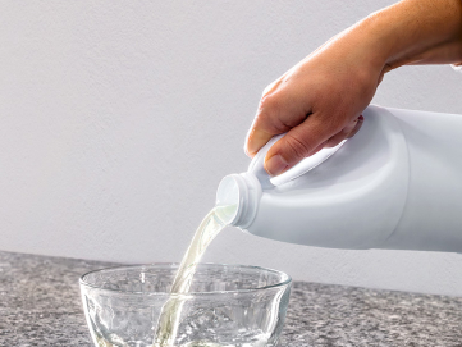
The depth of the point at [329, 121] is 112.8 centimetres.
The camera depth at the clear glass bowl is 101.3 centimetres.
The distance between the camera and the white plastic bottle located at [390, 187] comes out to 116.3 centimetres.
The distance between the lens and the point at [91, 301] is 102.6 centimetres.
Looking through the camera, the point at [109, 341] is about 102.0 centimetres away.
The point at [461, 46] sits 125.1 centimetres from the camera.
